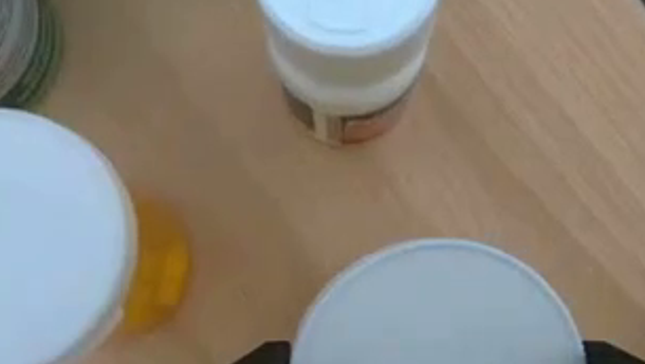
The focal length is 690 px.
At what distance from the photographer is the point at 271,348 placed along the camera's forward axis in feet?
0.33

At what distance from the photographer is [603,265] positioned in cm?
17.6

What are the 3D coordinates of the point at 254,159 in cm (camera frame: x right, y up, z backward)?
(-1.7, 0.5, -18.4)

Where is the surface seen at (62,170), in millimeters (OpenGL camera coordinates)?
(-42, 2, -117)

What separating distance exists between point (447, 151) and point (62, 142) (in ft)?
0.33

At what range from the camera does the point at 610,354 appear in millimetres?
95

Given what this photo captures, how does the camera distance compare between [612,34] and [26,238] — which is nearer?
[26,238]

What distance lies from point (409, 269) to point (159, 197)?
101 millimetres

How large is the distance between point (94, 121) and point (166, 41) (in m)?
0.03

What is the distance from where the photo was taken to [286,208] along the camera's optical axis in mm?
182

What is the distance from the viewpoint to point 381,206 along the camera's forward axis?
0.594 feet

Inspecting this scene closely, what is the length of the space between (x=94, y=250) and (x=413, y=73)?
7.3 cm

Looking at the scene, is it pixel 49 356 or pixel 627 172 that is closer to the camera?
pixel 49 356

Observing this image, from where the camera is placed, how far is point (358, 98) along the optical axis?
0.14m

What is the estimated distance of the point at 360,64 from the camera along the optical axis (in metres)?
0.12

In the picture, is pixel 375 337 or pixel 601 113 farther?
pixel 601 113

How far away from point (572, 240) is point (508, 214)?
1.8 centimetres

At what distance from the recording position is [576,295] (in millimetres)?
175

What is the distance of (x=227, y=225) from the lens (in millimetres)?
182

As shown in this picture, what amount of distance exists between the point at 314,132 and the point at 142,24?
5.5 centimetres

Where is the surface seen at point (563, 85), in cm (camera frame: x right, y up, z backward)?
(6.6, 2.6, -18.4)
